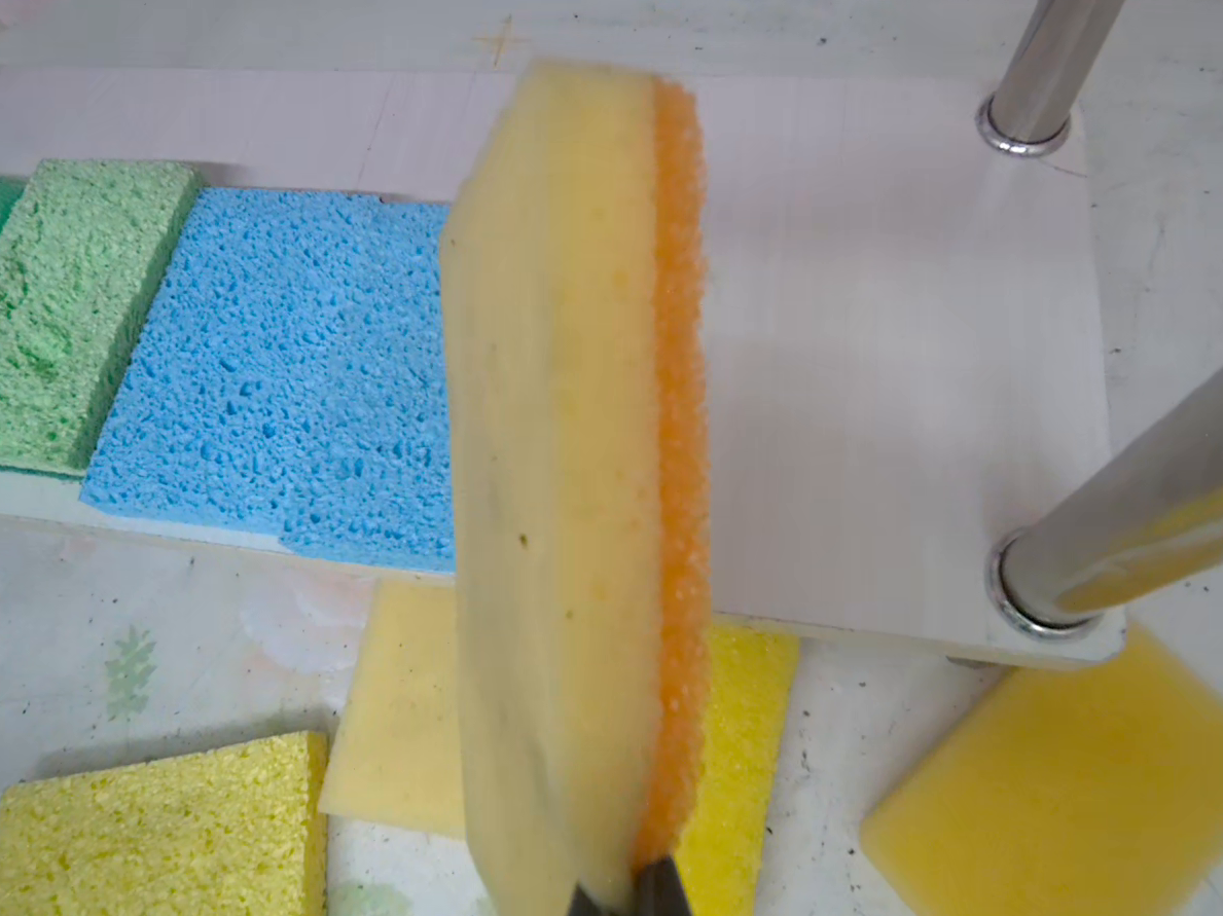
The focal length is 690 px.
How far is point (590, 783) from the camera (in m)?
0.078
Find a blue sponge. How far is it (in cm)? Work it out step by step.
Location: (280, 412)
Endpoints: (267, 533), (304, 193)
Apparent size = √((304 - 267)² + (533 - 193)²) = 342 px
True size ≈ 12.2 cm
Distance = focal length · true size / apparent size = 690 · 12.2 / 342 = 24.6 cm
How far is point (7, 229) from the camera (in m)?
0.258
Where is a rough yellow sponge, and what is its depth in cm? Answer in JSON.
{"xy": [156, 870], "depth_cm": 24.6}
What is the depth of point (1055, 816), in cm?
20.9
